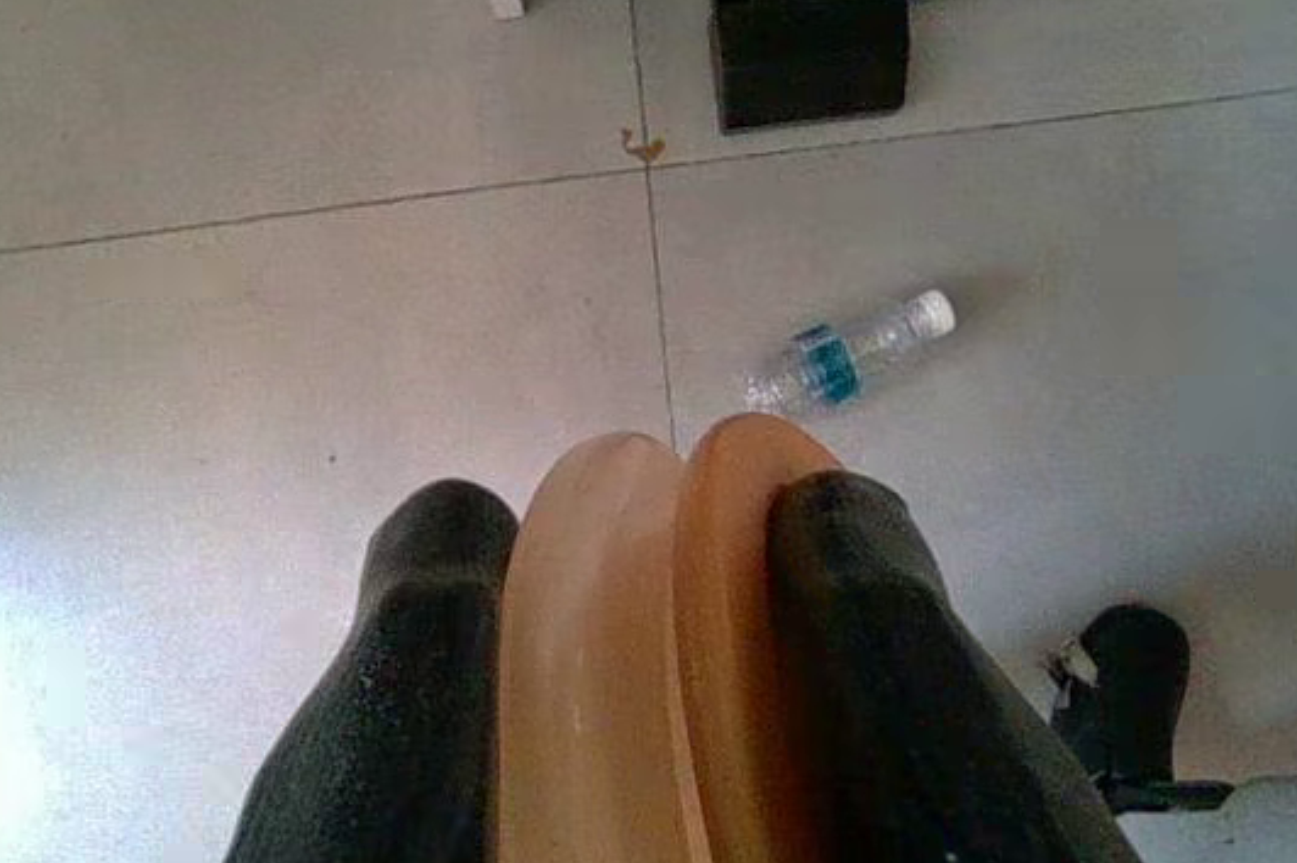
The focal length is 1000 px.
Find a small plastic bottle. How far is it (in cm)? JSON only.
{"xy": [827, 364], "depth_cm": 61.4}
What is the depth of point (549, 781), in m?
0.071
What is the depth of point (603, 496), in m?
0.102
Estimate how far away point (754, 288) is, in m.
0.631
